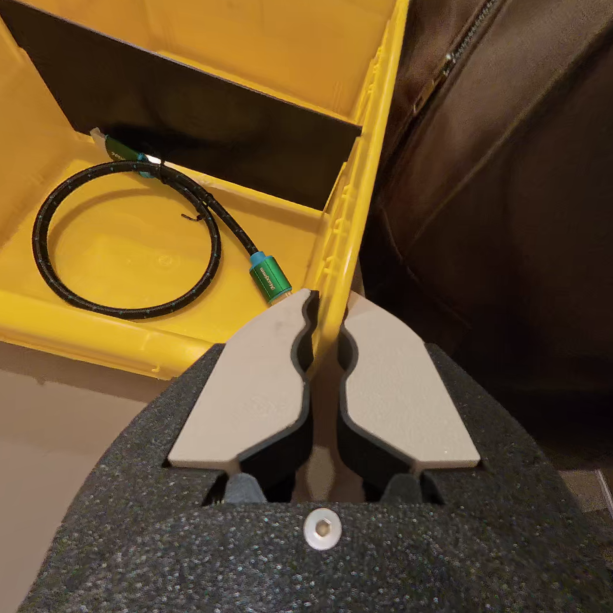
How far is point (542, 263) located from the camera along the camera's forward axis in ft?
0.537

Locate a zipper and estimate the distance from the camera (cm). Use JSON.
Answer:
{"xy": [467, 39], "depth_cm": 17.2}

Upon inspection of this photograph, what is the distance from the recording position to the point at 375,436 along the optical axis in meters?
0.066

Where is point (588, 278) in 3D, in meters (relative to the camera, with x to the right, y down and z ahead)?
(0.145, -0.014, 0.152)

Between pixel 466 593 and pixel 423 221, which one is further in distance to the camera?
pixel 423 221

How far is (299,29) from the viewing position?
0.817ft

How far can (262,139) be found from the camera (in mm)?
196

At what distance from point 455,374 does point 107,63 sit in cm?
22.8

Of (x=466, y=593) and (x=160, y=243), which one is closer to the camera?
(x=466, y=593)

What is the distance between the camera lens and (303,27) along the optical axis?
0.811 ft

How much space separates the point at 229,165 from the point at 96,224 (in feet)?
0.309

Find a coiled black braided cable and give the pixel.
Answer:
[125,241]

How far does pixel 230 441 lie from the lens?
6.7cm

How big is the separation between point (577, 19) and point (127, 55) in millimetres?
206

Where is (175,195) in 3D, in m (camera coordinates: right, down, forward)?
(-0.092, -0.078, 0.231)

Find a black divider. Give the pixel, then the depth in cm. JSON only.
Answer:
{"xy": [194, 112], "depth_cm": 19.1}

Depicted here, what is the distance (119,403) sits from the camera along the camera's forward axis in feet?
0.578

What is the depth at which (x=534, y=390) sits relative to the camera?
23.2 centimetres

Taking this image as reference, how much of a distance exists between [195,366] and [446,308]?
19.4 cm

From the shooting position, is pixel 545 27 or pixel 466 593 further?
pixel 545 27

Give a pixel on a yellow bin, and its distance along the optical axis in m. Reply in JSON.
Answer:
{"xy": [372, 169], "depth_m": 0.136}
